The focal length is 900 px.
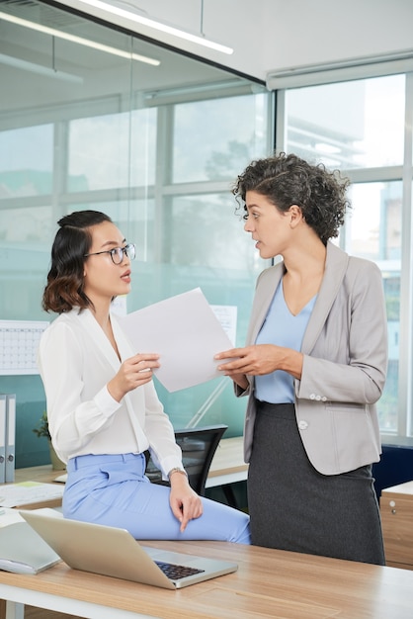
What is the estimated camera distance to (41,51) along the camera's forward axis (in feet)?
14.3

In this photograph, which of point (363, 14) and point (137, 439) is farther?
point (363, 14)

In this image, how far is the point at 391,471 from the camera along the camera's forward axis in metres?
5.22

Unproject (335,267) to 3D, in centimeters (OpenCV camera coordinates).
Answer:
(33, -11, 233)

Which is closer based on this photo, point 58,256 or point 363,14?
point 58,256

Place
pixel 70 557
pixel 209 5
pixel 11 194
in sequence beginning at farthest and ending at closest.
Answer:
pixel 209 5
pixel 11 194
pixel 70 557

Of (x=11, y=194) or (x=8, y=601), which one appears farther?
(x=11, y=194)

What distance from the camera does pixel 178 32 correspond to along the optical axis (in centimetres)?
443

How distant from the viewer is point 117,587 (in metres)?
1.74

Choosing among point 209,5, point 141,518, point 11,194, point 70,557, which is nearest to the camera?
point 70,557

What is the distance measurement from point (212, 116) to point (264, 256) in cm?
334

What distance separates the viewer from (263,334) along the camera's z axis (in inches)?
96.0

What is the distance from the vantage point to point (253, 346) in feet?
7.39

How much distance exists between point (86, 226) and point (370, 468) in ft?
3.43

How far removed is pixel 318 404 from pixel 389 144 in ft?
12.4

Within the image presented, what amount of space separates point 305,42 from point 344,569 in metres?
4.64

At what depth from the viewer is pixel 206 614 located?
1.57 meters

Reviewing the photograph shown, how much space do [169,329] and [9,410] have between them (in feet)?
6.06

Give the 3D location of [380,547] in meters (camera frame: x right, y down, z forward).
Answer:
(0.44, 0.61, 2.29)

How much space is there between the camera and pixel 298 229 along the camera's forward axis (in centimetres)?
241

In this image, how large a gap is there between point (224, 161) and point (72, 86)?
1.48m

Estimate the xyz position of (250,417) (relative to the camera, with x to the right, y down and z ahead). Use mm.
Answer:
(117, 287, 2383)

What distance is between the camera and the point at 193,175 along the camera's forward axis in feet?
18.0
